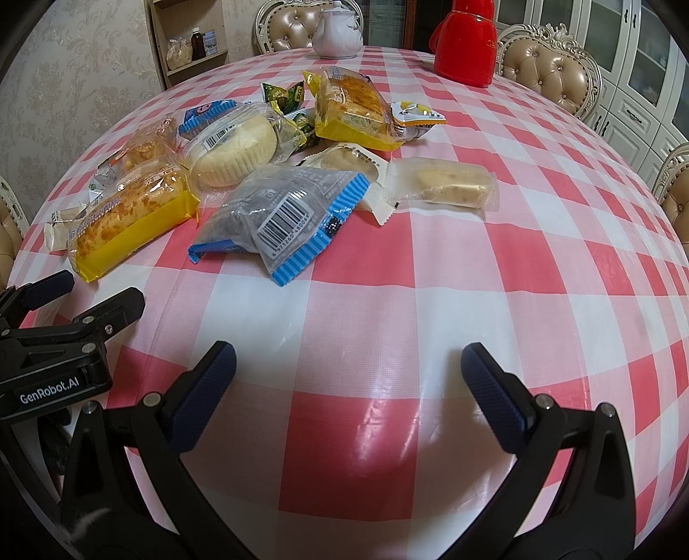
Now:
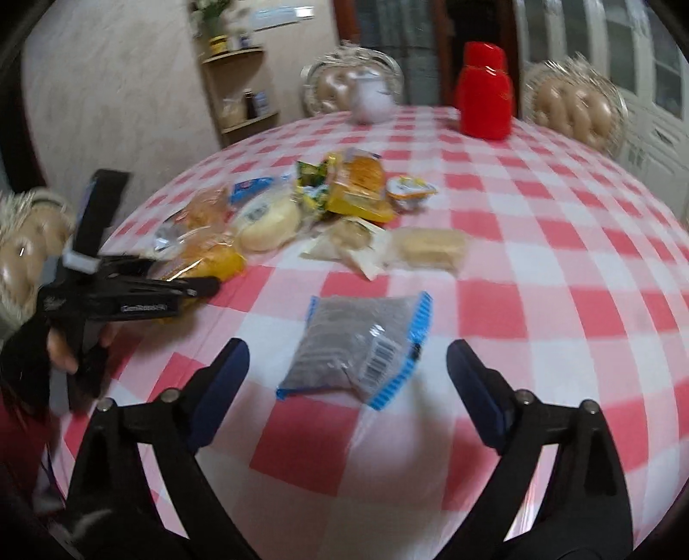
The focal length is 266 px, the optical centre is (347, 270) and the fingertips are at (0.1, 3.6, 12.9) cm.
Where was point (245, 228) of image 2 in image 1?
[203, 157]
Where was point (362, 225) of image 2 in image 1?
[361, 153]
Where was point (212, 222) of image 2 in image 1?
[160, 155]
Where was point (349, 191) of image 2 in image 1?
[346, 111]
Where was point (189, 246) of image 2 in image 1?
[128, 185]
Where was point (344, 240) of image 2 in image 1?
[343, 171]
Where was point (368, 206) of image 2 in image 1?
[370, 130]
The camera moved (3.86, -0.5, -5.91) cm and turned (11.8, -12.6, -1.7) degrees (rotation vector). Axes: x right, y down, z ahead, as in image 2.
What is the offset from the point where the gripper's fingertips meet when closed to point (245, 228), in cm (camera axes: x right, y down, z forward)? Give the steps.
Same point in image 1: (203, 157)
Lens distortion: too large to triangulate
Depth by eye ≈ 23.7 cm
Right of the camera ≈ -9.6 cm
Down from the camera ≈ -3.9 cm
From the fingertips = (right, down, depth) - fingertips = (-9.6, -3.9, 23.7) - (0.1, 3.6, 12.9) = (-9.7, -7.5, 10.8) cm
Is that point where the fingertips would close? no
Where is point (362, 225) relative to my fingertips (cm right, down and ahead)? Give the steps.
Same point in image 1: (361, 153)
Lens distortion: small
Corrected for the turn = (361, 153) rotated by (-11.8, 12.6, 1.7) degrees = (421, 212)
Parallax in x = 421 - 362 = 59 px
Pixels from centre = 421 - 347 = 74 px
Depth = (focal length × move right - pixels from centre × move ahead) / parallax = (266 × 3.86 - 74 × (-5.91)) / 59 = (1026.76 - (-437.34)) / 59 = 1464.1 / 59 = 24.8 cm
Right of the camera = (x - centre x) × depth / focal length = (362 - 347) × 24.8 / 266 = 1.4 cm
Down from the camera = (y - centre y) × depth / focal length = (225 - 270) × 24.8 / 266 = -4.2 cm
From the fingertips = (right, down, depth) - fingertips = (1.4, -4.2, 24.8) - (0.1, 3.6, 12.9) = (1.3, -7.8, 11.9) cm
Is that point where the fingertips would close? no
